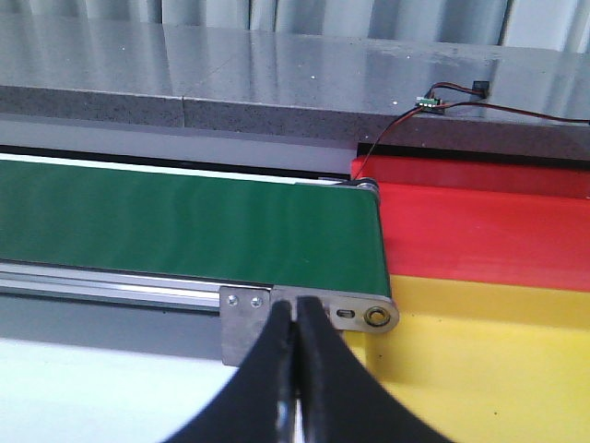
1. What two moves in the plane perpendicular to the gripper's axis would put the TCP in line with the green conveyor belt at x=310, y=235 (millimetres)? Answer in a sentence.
You'd move 9 mm to the right and 68 mm down.
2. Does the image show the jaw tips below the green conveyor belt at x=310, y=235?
Yes.
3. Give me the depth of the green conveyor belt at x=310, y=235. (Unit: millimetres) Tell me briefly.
Maybe 345 mm.
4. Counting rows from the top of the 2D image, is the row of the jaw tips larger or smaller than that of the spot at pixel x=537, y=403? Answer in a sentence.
The row number is smaller for the jaw tips.
